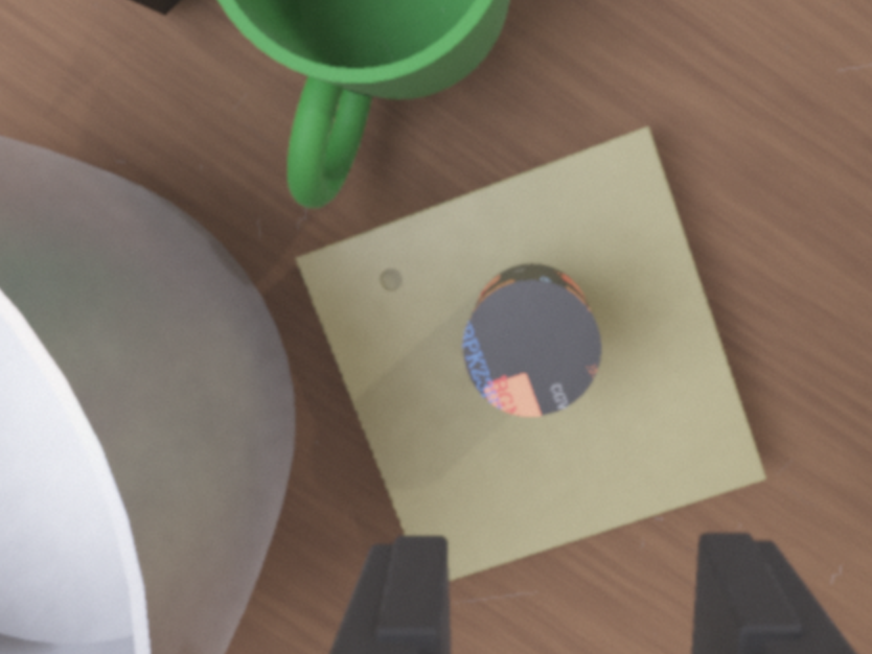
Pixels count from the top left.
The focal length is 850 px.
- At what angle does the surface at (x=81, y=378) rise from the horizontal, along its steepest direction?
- 90 deg
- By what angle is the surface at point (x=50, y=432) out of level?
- 0 deg
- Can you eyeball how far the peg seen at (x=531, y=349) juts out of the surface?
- 0.05 meters
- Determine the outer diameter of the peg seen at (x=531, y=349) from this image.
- 0.04 meters
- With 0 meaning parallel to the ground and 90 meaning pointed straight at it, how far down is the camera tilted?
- 78 deg
